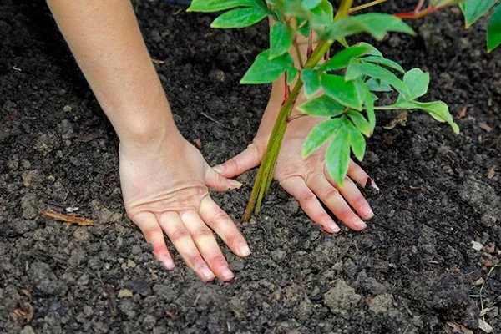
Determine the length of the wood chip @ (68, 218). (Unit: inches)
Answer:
2.3 in.
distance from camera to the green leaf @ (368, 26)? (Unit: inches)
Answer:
37.4 in.
